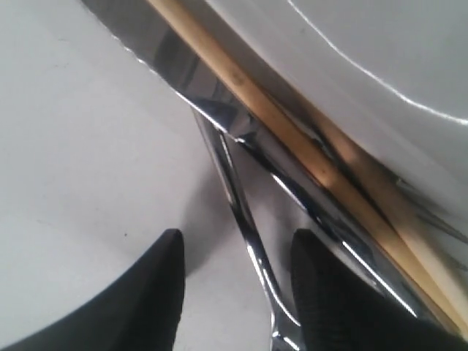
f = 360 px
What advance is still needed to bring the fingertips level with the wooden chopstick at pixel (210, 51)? 0.017 m.
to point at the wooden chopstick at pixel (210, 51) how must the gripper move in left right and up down 0.009 m left, then 0.064 m up.
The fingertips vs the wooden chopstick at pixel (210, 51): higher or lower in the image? Lower.
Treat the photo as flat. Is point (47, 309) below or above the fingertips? Below.
